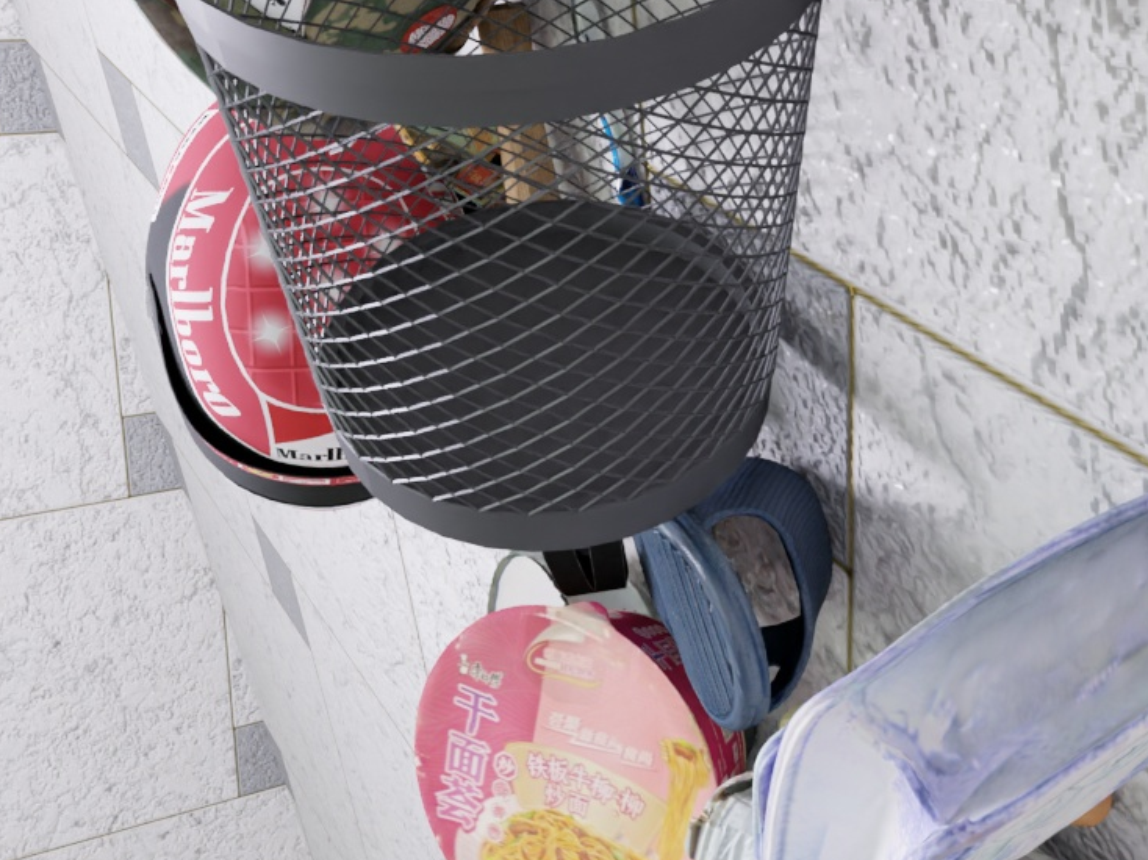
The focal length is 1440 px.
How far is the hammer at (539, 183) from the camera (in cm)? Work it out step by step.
Opposite edges: (487, 10), (592, 594)
Actual size across the line of sight: about 30.6 cm
Apparent size = sqrt((592 - 487)^2 + (594 - 10)^2) = 593 px
Depth = focal length * actual size / apparent size = 1440 * 30.6 / 593 = 74.3 cm
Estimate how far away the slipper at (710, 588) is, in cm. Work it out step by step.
Opposite edges: (652, 527), (757, 726)
Actual size across the line of sight: about 10.3 cm
Apparent size = sqrt((757 - 652)^2 + (726 - 527)^2) = 225 px
Depth = focal length * actual size / apparent size = 1440 * 10.3 / 225 = 65.9 cm
